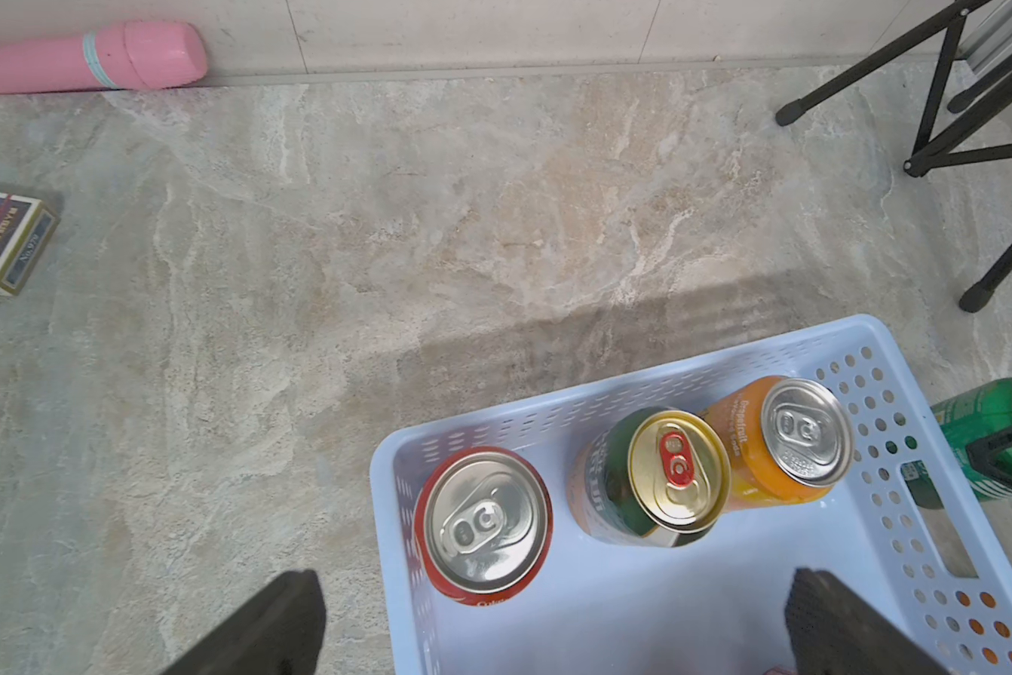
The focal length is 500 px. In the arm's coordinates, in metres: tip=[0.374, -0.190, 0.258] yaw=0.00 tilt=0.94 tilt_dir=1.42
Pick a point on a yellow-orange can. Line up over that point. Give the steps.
Yellow-orange can: pixel (782, 424)
Spot straight below the gripper: (494, 577)
Gap right in the image ~ 0.143 m
Gap up in the image ~ 0.064 m
Image right, in the arm's axes = (cos(yaw), sin(yaw)) = (cos(0.00), sin(0.00)) = (1.000, 0.000)
Image up, in the arm's axes = (-sin(yaw), cos(yaw)) = (0.000, 1.000)
Move = gap right * image right + gap up * image up = 0.143 * (1.000, 0.000) + 0.064 * (0.000, 1.000) = (0.143, 0.064) m
Goal = tip + move = (0.374, -0.190) + (0.143, 0.064) = (0.517, -0.126) m
Distance to move = sqrt(0.143**2 + 0.064**2) = 0.157 m
Lined up before the move (within 0.02 m)? 0.157 >= 0.02, so no
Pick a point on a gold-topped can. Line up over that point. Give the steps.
Gold-topped can: pixel (651, 474)
Spot straight below the gripper: (494, 577)
Gap right in the image ~ 0.071 m
Gap up in the image ~ 0.040 m
Image right, in the arm's axes = (cos(yaw), sin(yaw)) = (cos(0.00), sin(0.00)) = (1.000, 0.000)
Image up, in the arm's axes = (-sin(yaw), cos(yaw)) = (0.000, 1.000)
Move = gap right * image right + gap up * image up = 0.071 * (1.000, 0.000) + 0.040 * (0.000, 1.000) = (0.071, 0.040) m
Goal = tip + move = (0.374, -0.190) + (0.071, 0.040) = (0.445, -0.150) m
Distance to move = sqrt(0.071**2 + 0.040**2) = 0.081 m
Lined up before the move (within 0.02 m)? 0.081 >= 0.02, so no
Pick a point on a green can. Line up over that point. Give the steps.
Green can: pixel (982, 412)
Spot straight below the gripper: (494, 577)
Gap right in the image ~ 0.291 m
Gap up in the image ~ 0.081 m
Image right, in the arm's axes = (cos(yaw), sin(yaw)) = (cos(0.00), sin(0.00)) = (1.000, 0.000)
Image up, in the arm's axes = (-sin(yaw), cos(yaw)) = (0.000, 1.000)
Move = gap right * image right + gap up * image up = 0.291 * (1.000, 0.000) + 0.081 * (0.000, 1.000) = (0.291, 0.081) m
Goal = tip + move = (0.374, -0.190) + (0.291, 0.081) = (0.665, -0.109) m
Distance to move = sqrt(0.291**2 + 0.081**2) = 0.302 m
Lined up before the move (within 0.02 m)? 0.302 >= 0.02, so no
